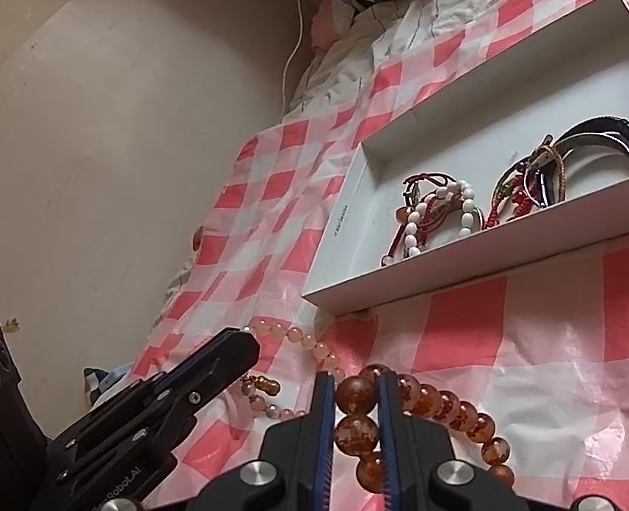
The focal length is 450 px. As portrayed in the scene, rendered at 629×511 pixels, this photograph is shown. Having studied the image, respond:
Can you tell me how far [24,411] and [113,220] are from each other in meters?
0.729

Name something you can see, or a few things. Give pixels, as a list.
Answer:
- amber bead bracelet (456, 415)

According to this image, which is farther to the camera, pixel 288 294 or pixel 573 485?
pixel 288 294

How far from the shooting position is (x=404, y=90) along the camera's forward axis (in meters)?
0.579

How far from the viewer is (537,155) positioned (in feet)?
0.800

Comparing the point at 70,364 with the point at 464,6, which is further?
the point at 70,364

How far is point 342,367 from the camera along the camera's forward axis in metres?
0.313

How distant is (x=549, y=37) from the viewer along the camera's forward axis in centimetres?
27.8

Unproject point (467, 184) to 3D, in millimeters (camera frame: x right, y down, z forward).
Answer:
(103, -49, 294)

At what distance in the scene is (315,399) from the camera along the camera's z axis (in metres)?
0.105

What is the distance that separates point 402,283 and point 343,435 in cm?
18.9

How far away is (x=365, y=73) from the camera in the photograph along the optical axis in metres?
0.787

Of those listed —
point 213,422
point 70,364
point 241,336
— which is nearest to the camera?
point 241,336

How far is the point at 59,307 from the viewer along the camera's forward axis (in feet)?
2.507

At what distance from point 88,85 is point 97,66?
0.056 meters

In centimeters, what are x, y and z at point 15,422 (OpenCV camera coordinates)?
(-14.3, 7.5, 16.8)

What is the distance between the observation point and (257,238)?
0.645 metres

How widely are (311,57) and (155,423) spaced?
1206 millimetres
